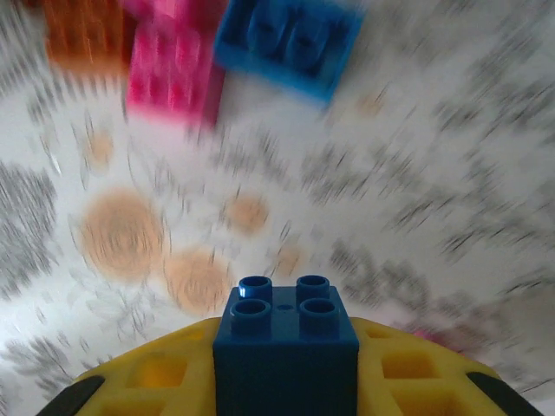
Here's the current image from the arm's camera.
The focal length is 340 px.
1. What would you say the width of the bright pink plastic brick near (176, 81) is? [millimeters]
~36 mm
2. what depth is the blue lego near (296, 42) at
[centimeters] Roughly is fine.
~12 cm
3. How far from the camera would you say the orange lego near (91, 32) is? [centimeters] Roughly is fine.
~13 cm
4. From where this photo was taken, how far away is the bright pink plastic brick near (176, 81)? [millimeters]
~128 mm
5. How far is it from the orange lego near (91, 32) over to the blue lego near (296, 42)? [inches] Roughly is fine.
~3 in
